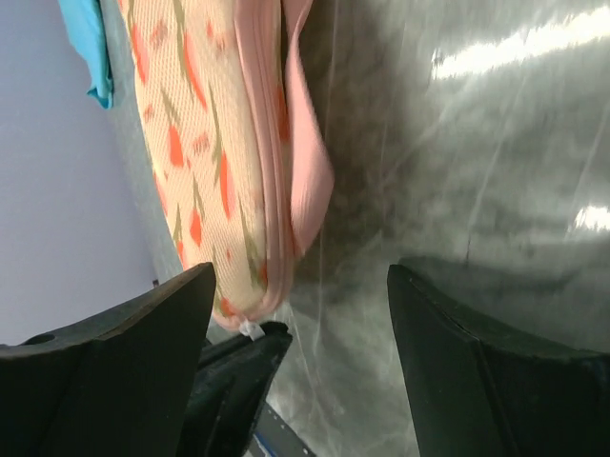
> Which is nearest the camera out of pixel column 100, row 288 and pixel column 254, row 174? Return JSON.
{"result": "pixel column 254, row 174"}
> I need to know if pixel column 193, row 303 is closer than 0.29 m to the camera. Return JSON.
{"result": true}
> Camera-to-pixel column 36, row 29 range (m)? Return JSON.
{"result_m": 0.646}
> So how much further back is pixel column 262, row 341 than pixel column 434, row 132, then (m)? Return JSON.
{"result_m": 0.085}
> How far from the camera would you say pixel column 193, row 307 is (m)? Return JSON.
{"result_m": 0.125}
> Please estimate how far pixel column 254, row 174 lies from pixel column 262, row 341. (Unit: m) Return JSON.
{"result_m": 0.105}
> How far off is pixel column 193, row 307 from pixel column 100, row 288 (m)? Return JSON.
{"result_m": 0.731}
